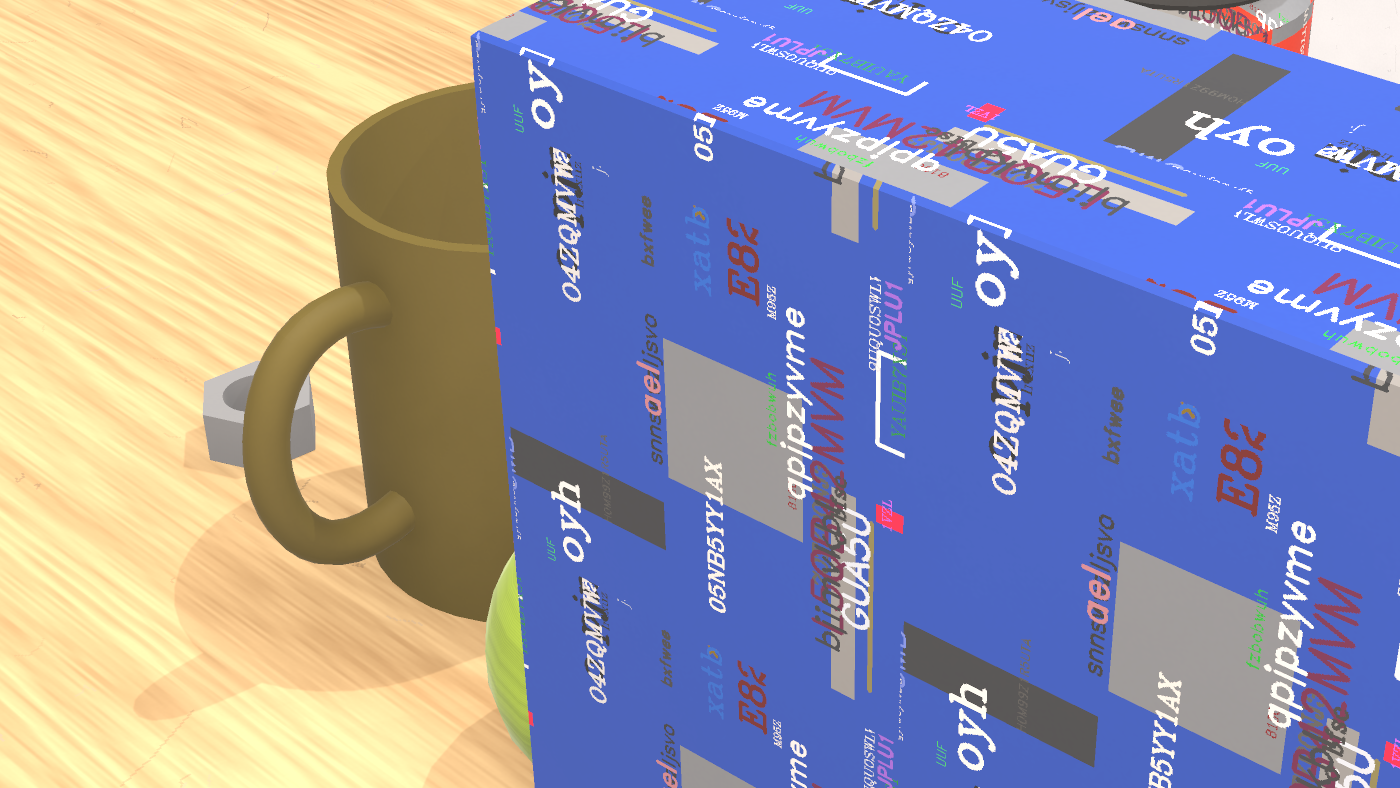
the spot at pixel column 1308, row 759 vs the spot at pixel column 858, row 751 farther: spot at pixel column 858, row 751
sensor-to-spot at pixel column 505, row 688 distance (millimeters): 488
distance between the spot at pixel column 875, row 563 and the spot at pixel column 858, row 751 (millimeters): 34
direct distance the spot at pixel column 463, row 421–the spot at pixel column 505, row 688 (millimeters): 69
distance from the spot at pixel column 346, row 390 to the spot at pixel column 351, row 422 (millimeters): 15
